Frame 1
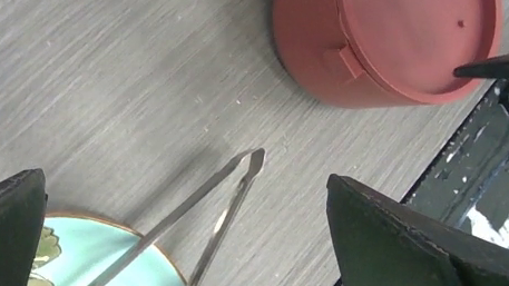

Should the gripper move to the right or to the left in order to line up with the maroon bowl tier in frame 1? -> right
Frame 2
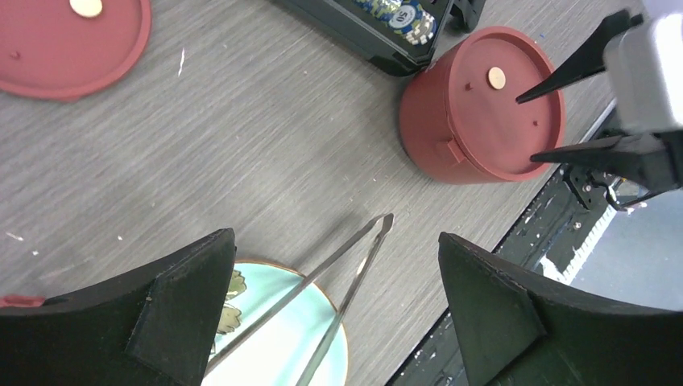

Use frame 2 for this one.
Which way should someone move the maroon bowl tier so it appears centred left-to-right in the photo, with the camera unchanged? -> left
